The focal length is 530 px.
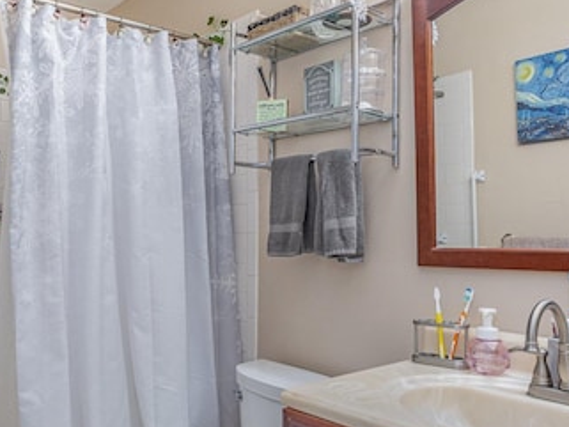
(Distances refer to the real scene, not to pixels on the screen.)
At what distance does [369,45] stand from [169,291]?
1046 millimetres

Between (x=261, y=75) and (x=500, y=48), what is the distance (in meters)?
0.86

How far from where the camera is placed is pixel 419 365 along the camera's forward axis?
1430 mm

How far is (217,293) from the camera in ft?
6.74

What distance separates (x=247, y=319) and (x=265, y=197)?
1.61ft

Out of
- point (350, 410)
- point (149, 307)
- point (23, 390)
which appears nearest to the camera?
point (350, 410)

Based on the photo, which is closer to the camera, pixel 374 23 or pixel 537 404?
pixel 537 404

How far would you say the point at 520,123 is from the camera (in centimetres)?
145

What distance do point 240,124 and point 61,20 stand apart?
768 mm

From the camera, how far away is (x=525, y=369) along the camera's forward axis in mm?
1362

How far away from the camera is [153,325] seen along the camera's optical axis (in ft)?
5.77

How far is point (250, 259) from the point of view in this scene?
2091 mm

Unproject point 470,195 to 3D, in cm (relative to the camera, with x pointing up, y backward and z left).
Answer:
(5, -153, -48)

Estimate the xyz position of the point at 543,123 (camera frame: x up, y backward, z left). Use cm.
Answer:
(22, -141, -61)

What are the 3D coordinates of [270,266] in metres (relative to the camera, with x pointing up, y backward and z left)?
(-0.21, -2.03, 0.07)

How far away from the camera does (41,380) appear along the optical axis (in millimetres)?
1482

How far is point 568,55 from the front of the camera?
4.53 feet

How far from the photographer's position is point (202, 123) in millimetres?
2070

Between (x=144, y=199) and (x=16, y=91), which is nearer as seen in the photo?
(x=16, y=91)

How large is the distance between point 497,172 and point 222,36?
123 cm

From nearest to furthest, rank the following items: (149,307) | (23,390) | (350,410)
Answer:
(350,410), (23,390), (149,307)

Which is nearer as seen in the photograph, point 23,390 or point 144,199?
point 23,390

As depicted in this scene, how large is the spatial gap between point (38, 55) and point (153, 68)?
1.41 ft
